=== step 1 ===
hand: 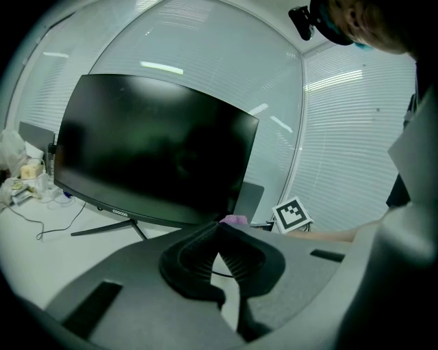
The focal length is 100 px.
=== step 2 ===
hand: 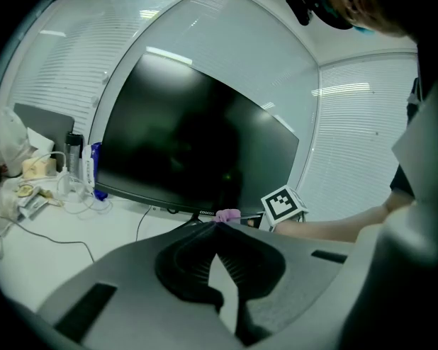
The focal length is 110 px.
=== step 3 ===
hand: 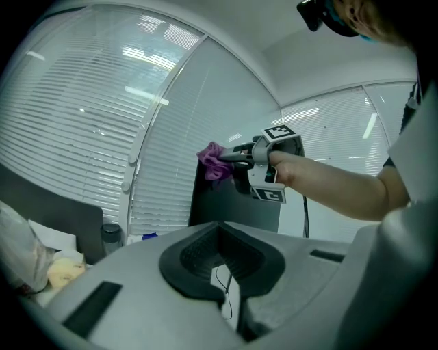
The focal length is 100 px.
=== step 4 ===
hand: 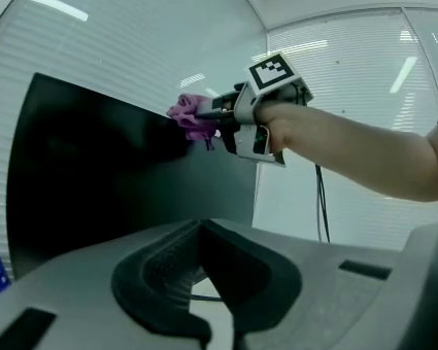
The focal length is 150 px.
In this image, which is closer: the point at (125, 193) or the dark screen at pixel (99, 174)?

dark screen at pixel (99, 174)

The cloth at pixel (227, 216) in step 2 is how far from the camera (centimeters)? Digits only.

28.9

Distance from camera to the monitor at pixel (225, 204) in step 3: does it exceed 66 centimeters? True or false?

false

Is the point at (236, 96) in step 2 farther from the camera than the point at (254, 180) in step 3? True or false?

true

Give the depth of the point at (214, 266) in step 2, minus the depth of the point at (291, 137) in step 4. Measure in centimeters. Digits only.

4.3

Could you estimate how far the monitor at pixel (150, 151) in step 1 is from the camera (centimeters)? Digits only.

21.1

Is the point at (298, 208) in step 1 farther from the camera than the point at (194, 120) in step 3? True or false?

false

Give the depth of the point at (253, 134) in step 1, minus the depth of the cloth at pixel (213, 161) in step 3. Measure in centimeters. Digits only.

4.1

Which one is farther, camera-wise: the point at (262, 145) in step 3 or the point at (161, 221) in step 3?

point at (161, 221) in step 3

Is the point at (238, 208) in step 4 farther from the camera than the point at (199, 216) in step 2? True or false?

true

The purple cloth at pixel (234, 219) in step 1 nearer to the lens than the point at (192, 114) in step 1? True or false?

false

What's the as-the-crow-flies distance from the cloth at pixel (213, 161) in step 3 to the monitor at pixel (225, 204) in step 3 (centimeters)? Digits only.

16.5

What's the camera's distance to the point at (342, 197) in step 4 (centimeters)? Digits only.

81.9

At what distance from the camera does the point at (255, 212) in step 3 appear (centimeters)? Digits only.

44.3

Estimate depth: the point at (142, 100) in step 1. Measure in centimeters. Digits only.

18.3

